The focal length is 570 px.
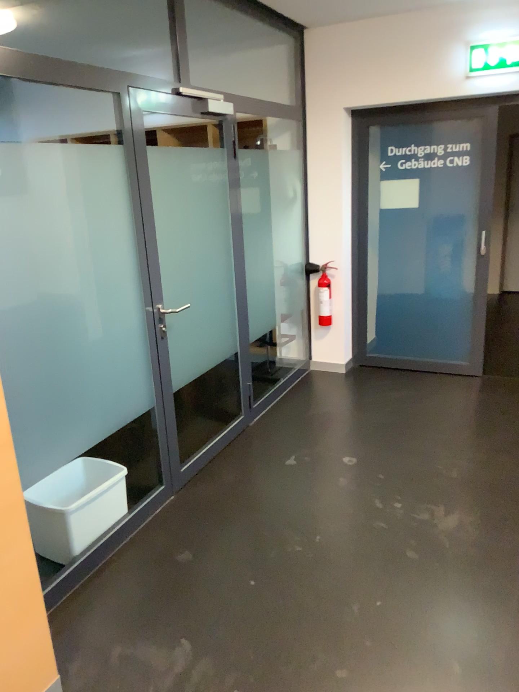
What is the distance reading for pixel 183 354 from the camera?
320 cm

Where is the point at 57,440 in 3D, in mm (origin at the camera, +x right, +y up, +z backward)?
(-796, -404, -2258)

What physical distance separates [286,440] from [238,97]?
7.09 feet

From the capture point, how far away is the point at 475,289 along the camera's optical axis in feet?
14.1

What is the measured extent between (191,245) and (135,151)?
25.4 inches

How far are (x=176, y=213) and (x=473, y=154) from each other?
2.38m

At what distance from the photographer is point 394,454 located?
11.0 feet

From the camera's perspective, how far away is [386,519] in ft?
8.93

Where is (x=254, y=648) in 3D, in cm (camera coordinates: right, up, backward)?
(-2, -110, -202)

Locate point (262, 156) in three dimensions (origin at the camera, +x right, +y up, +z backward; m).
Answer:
(0.03, 1.44, -4.52)

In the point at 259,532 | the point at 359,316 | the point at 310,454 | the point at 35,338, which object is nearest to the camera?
the point at 35,338

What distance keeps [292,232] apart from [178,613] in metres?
3.15

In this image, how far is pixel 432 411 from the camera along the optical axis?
390 cm

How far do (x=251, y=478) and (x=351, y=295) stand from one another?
211cm

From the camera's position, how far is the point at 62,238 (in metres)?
2.21

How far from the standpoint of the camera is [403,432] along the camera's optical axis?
361cm

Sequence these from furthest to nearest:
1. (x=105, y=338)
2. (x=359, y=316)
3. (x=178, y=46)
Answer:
(x=359, y=316), (x=178, y=46), (x=105, y=338)

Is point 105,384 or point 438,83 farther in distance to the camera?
point 438,83

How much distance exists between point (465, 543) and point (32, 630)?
5.81 feet

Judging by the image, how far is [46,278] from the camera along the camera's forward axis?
214cm

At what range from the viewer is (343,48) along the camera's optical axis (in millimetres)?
4098

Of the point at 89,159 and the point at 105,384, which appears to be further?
the point at 105,384

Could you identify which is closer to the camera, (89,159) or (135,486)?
(89,159)
